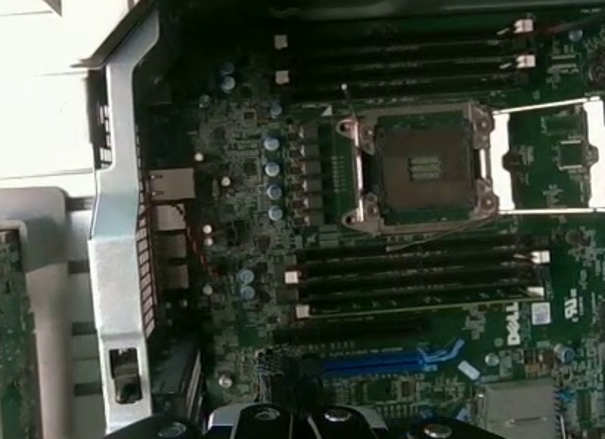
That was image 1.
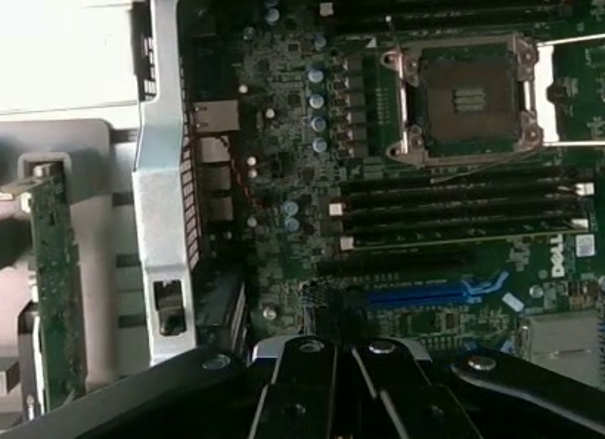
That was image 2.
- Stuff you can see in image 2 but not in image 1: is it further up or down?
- down
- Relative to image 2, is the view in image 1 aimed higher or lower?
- higher
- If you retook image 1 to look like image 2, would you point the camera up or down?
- down
